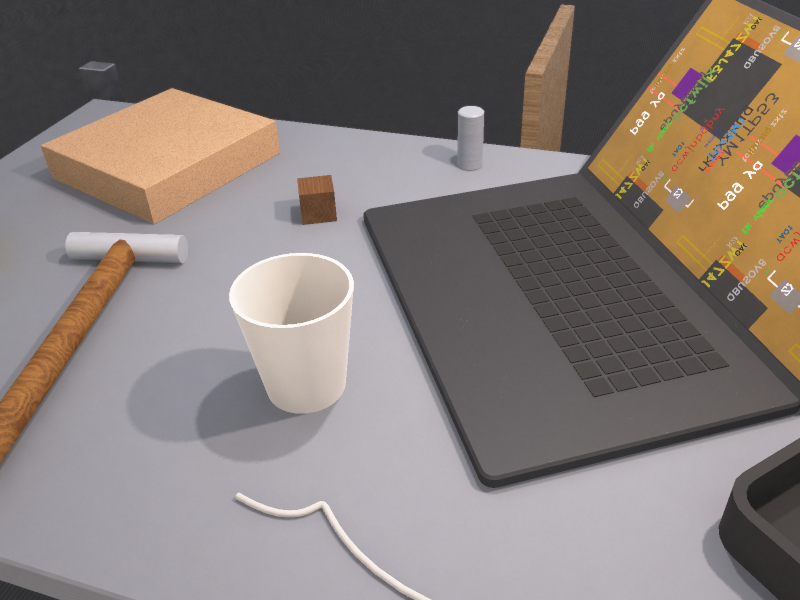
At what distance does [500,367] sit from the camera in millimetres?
584

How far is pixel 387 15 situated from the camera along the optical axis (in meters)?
4.257

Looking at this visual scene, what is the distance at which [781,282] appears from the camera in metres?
0.585

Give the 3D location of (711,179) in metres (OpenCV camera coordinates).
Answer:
(0.272, -0.105, 0.669)

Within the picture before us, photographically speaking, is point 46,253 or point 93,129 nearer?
point 46,253

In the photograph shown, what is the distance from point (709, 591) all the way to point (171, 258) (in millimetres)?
523

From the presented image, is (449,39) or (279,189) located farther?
(449,39)

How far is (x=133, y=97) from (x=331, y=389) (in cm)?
327.4

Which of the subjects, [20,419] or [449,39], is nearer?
[20,419]

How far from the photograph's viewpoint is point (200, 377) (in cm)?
60.5

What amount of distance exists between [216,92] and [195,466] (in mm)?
3204

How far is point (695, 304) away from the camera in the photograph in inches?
25.05

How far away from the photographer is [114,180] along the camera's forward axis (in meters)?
0.791

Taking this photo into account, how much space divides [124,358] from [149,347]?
0.022m

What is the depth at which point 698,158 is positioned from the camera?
2.259 feet

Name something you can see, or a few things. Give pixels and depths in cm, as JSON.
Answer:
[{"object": "cup", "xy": [300, 350], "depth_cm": 51.9}]

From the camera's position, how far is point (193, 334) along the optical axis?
0.647m

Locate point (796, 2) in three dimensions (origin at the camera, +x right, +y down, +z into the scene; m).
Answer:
(2.167, -1.626, 4.186)
